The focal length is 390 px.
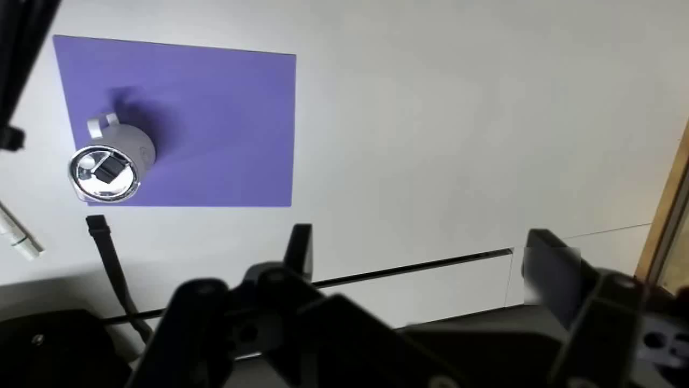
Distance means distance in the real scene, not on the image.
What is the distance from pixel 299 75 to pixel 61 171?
39.6 cm

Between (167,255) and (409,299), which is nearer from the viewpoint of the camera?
(167,255)

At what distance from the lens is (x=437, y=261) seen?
0.840m

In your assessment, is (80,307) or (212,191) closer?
(212,191)

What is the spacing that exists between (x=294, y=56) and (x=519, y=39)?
368 millimetres

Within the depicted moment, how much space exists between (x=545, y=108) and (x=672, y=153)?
339 mm

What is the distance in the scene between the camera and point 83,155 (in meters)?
0.514

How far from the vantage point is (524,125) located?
2.373 feet

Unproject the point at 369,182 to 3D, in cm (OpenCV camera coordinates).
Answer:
(4.2, -2.5, 71.9)

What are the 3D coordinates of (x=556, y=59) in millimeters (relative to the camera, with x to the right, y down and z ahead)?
(358, -234, 675)

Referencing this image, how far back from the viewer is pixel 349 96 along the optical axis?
2.091 ft

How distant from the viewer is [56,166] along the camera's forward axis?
608 mm

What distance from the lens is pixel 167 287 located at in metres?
0.745

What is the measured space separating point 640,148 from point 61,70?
3.356ft

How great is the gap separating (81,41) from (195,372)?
611 millimetres

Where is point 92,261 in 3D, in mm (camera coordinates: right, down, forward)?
(-444, 114, 692)

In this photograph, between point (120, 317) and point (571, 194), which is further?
point (571, 194)

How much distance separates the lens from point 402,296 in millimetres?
867

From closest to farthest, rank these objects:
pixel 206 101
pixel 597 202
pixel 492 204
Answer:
pixel 206 101 < pixel 492 204 < pixel 597 202

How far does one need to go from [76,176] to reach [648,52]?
0.941 meters

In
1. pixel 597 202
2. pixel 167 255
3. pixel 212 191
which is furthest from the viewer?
pixel 597 202

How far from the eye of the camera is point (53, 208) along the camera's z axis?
63.6 centimetres

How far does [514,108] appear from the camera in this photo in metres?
0.705
